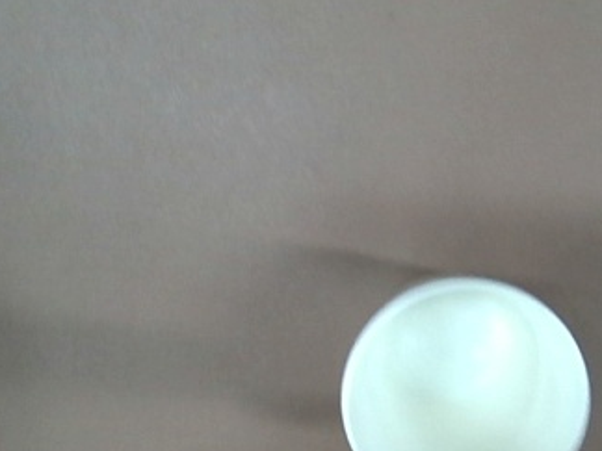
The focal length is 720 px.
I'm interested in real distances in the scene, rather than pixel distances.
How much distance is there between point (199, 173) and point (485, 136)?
116 millimetres

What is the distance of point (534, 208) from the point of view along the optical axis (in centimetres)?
28.7

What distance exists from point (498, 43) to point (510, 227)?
7.2cm

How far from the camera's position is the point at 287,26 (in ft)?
0.964

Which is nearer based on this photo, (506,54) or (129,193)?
(506,54)

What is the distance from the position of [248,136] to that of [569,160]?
0.129 metres

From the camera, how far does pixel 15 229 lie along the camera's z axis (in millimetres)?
313

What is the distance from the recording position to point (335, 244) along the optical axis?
0.298m

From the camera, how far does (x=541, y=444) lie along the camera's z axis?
22.7cm

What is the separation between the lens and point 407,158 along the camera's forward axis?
292 millimetres

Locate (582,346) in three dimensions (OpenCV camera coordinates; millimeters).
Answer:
(119, 50, 289)

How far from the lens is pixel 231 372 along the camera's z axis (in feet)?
1.009

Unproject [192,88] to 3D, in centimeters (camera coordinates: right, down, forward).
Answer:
(-4.1, -5.3, 30.0)

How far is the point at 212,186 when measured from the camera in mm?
302

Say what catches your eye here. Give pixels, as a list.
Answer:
- cup (467, 398)

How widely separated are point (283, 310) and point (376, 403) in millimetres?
67

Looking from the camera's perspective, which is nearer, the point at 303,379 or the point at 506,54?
the point at 506,54
